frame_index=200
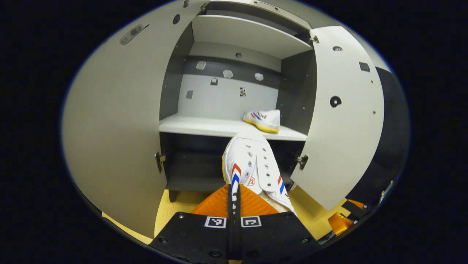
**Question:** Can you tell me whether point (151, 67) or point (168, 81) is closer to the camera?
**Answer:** point (151, 67)

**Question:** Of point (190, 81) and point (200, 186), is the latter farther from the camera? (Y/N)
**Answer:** N

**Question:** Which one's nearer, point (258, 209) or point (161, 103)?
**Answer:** point (258, 209)

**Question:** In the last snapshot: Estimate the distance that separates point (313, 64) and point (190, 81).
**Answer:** 51.0cm

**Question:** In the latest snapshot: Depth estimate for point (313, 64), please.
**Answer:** 28.8cm

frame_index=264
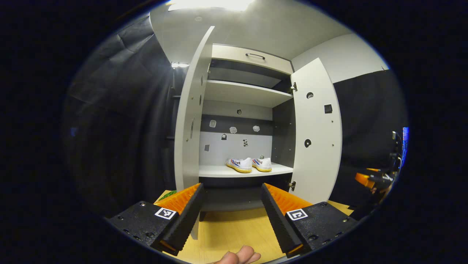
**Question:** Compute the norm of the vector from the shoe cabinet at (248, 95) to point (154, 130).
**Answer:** 73.0cm

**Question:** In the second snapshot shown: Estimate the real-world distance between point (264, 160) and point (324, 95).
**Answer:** 39.7cm

